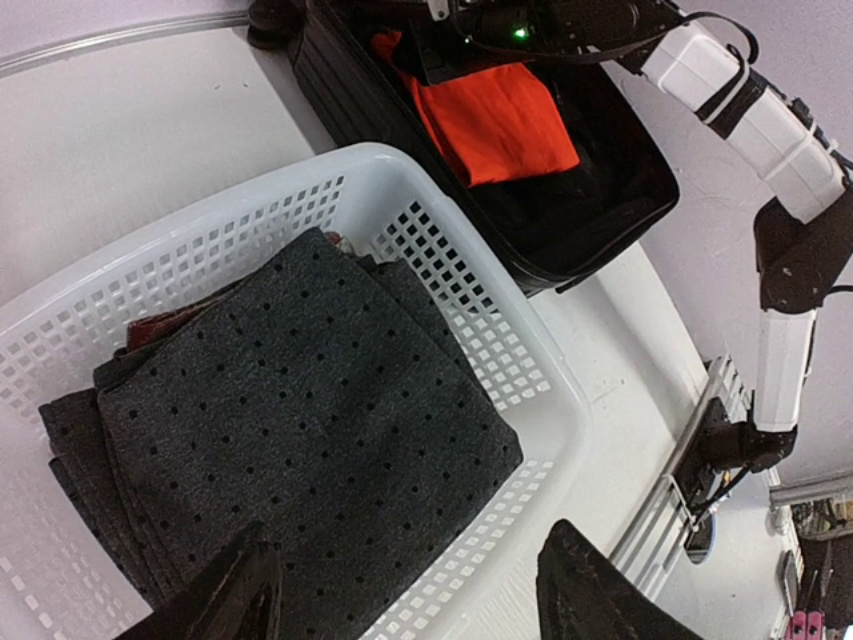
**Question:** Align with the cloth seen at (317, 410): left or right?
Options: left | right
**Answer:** left

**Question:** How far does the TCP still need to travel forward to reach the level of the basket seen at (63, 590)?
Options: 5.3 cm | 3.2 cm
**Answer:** 3.2 cm

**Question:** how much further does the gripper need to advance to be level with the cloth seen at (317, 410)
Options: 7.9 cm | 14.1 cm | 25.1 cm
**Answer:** 14.1 cm

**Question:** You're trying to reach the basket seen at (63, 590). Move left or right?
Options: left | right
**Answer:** left

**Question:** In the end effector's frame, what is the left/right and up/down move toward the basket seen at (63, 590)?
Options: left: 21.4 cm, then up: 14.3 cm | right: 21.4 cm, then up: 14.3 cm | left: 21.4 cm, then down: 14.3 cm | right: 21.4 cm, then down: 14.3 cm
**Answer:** left: 21.4 cm, then down: 14.3 cm

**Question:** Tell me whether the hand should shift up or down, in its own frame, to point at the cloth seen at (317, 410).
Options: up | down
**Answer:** down

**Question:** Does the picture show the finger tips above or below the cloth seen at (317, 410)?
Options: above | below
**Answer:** below

